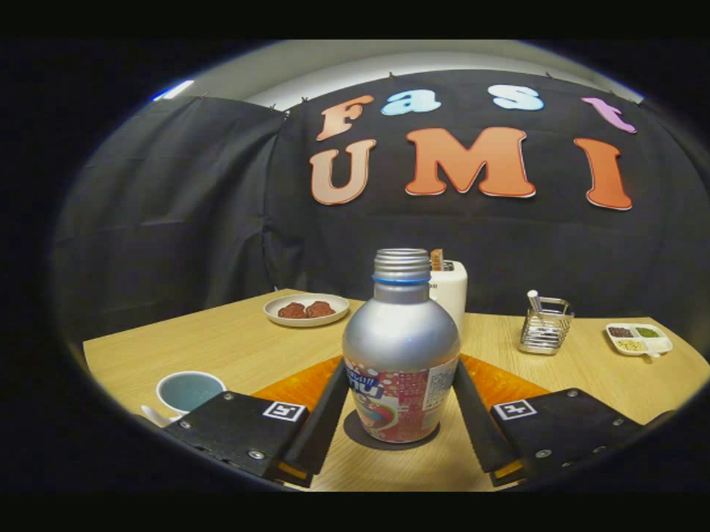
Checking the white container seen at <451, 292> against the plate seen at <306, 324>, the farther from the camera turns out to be the plate.
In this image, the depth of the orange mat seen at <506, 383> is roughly 87 mm.
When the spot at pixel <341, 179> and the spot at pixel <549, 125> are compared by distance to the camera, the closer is the spot at pixel <549, 125>.
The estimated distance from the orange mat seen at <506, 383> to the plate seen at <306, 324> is 513 mm.
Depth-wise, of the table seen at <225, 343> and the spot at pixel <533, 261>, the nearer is the table seen at <225, 343>.
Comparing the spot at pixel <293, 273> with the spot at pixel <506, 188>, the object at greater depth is the spot at pixel <293, 273>.
